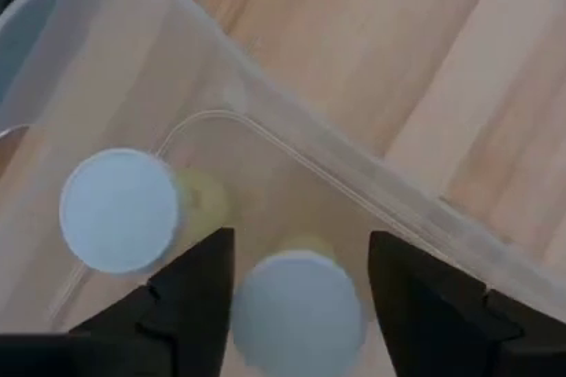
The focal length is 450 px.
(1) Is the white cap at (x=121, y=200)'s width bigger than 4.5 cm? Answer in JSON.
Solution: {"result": false}
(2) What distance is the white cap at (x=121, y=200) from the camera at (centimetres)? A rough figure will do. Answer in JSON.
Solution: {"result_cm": 9}
